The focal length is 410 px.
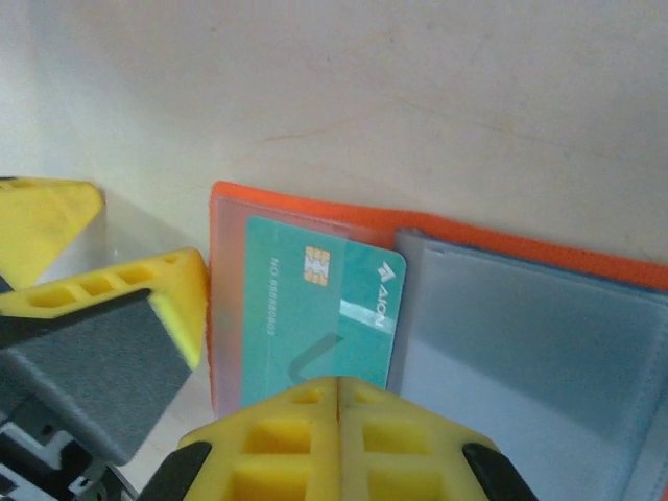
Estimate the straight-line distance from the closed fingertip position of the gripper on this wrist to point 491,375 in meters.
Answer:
0.04

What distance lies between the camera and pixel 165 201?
182 millimetres

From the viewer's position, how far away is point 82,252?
0.24 m

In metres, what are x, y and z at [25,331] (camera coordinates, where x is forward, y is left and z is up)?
(0.097, 0.073, -0.019)

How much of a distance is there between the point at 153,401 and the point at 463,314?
0.10 metres

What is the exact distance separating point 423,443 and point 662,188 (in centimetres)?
7.0

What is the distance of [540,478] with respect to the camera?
4.19 inches

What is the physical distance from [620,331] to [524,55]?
6.5 centimetres

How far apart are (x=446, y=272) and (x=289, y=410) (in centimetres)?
5.8

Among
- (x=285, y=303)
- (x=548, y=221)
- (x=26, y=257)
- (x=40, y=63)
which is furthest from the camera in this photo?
(x=40, y=63)

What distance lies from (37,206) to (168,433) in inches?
5.39

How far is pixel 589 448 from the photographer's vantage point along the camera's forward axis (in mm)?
98

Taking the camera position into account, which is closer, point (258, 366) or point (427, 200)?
point (427, 200)

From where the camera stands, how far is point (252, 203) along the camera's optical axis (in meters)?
0.15

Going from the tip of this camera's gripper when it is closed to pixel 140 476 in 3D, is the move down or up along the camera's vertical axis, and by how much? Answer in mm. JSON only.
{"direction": "down", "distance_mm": 112}

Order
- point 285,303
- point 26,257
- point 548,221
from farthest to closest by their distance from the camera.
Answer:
point 26,257 → point 285,303 → point 548,221

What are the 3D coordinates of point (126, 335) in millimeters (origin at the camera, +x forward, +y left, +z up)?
(113, 57, -24)

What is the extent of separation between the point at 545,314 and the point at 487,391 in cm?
2.7

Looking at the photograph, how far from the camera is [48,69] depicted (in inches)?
8.63

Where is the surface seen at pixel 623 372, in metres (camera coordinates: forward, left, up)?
(0.091, -0.065, -0.027)

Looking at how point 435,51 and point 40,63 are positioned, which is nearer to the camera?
point 435,51

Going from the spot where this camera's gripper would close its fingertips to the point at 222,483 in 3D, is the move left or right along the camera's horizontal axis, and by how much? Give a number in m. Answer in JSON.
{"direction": "left", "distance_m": 0.016}

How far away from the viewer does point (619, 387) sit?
0.09m

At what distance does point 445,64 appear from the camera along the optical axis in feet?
0.33

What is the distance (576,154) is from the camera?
9.0 cm

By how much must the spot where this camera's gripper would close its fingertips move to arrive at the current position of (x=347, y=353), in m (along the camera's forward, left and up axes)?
(0.039, -0.004, 0.000)
